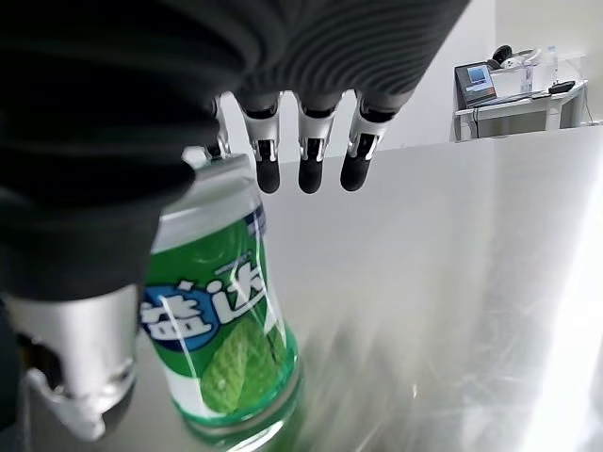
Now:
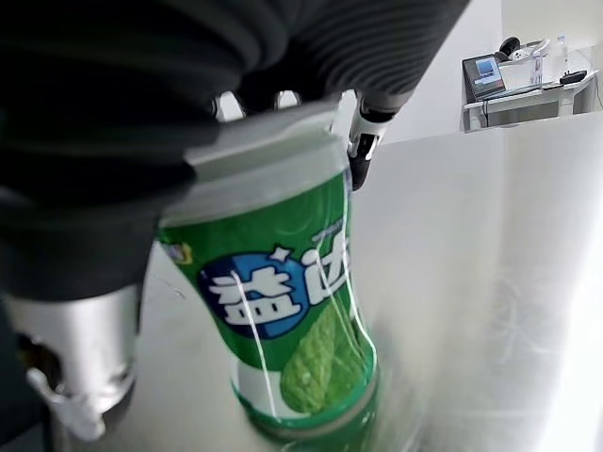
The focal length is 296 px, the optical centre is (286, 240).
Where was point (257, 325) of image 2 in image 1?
[184, 338]
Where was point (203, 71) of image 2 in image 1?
on the gripper
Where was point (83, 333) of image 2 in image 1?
on the gripper
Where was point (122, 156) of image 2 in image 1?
on the gripper
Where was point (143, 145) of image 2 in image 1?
on the gripper
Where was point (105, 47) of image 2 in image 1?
on the gripper
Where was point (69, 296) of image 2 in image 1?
on the gripper
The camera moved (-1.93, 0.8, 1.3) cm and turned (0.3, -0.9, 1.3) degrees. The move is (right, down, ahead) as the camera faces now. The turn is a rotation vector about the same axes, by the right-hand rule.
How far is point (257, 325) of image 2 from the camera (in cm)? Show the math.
In image 1: (184, 338)
Lens distortion: small
Without the rotation = (184, 338) rotated by (-0.3, 0.9, -1.3) degrees = (191, 341)
Disparity in x = 191 - 257 = -66 px
Pixels from centre = 191 - 286 = -95 px
Depth = (focal length * move right - pixels from centre * move ahead) / disparity = (296 * (-1.93) - (-95) * 1.3) / (-66) = (-571.28 - (-123.5)) / (-66) = -447.78 / (-66) = 6.8 cm
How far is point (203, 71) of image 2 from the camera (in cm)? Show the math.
In image 1: it moves with the camera, so can't triangulate
Estimated depth ≈ 4.7 cm
